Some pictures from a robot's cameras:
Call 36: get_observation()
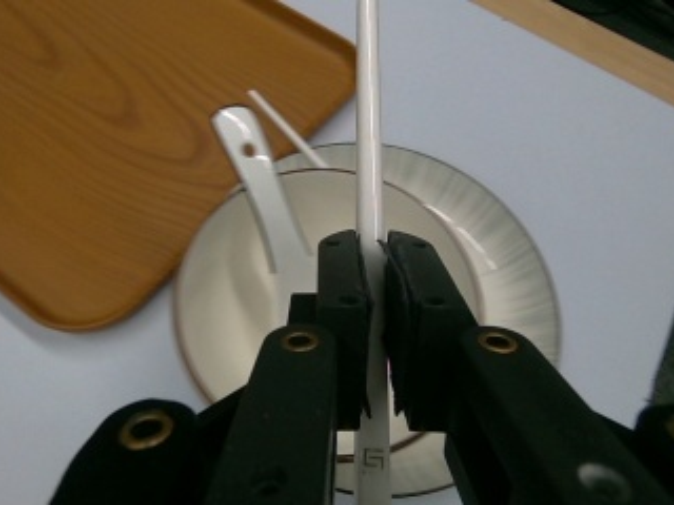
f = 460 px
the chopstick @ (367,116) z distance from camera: 10.3 cm.
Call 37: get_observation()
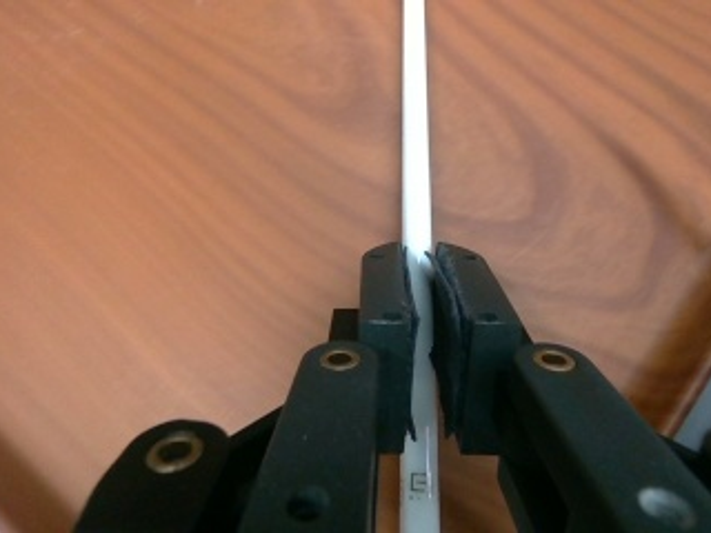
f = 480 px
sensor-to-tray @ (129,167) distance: 12.5 cm.
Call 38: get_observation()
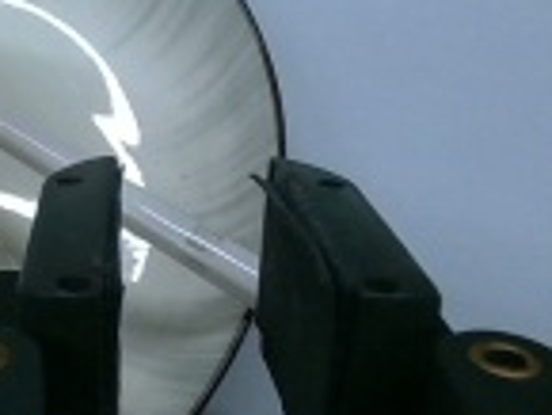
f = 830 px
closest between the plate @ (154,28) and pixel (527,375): Pixel (527,375).
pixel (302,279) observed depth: 8.8 cm.
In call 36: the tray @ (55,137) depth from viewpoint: 26.9 cm.
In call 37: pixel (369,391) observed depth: 6.3 cm.
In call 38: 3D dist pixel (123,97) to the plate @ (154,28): 1.7 cm.
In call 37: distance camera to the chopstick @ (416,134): 12.1 cm.
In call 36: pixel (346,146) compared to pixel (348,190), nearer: Pixel (348,190).
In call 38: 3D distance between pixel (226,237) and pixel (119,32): 6.0 cm.
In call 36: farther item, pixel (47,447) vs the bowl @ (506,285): The bowl @ (506,285).
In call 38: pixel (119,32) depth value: 18.6 cm.
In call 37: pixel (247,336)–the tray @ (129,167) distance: 5.4 cm.
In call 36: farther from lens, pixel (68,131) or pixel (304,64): Pixel (304,64).
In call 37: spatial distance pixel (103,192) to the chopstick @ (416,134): 8.0 cm.
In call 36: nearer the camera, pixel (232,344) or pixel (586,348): Pixel (232,344).
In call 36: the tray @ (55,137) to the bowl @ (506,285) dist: 27.2 cm.
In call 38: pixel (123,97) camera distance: 18.4 cm.
